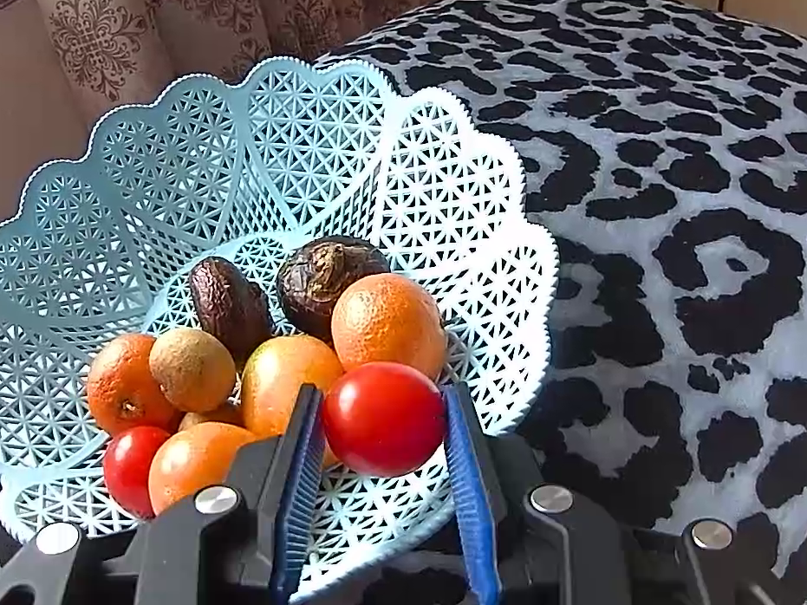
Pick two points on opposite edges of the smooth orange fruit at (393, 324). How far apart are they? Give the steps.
Physical size ≈ 3.4 cm
Endpoints: (331, 318), (443, 330)
Size in the image = √((443 − 331)² + (330 − 318)²) = 113 px
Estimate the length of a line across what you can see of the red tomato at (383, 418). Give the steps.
Physical size ≈ 2.6 cm
Endpoints: (383, 361), (383, 476)
Size in the image = 476 − 361 = 115 px
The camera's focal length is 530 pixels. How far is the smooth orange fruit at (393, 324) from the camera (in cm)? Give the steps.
Distance from the camera = focal length × physical size / size in the image = 530 × 3.4 / 113 = 15.9 cm
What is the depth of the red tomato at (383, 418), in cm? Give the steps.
Distance from the camera = focal length × physical size / size in the image = 530 × 2.6 / 115 = 12.0 cm
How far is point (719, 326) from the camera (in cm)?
17.6
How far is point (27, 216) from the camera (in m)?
0.20
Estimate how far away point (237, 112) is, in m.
0.24
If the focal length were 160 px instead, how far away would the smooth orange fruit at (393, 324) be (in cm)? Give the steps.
Distance from the camera = focal length × physical size / size in the image = 160 × 3.4 / 113 = 4.8 cm
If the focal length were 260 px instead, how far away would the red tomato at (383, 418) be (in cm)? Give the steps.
Distance from the camera = focal length × physical size / size in the image = 260 × 2.6 / 115 = 5.9 cm
